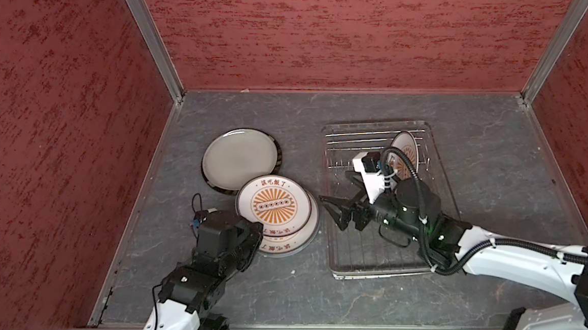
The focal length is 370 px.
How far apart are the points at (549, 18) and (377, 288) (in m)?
0.894
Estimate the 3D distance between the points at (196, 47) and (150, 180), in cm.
42.6
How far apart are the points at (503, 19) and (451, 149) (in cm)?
40.8
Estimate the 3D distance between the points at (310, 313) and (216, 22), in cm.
82.1
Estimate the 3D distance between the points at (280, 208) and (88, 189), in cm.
43.3
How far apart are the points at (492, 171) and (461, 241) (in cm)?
51.9
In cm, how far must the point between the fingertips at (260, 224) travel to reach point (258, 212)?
3.3
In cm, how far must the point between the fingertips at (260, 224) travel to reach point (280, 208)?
6.9
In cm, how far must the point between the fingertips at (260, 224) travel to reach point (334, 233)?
18.4
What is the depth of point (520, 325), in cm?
64.9
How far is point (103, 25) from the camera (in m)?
0.891
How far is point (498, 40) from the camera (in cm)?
112.8
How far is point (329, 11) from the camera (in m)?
1.037
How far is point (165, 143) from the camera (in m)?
1.151
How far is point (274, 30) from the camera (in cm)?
108.8
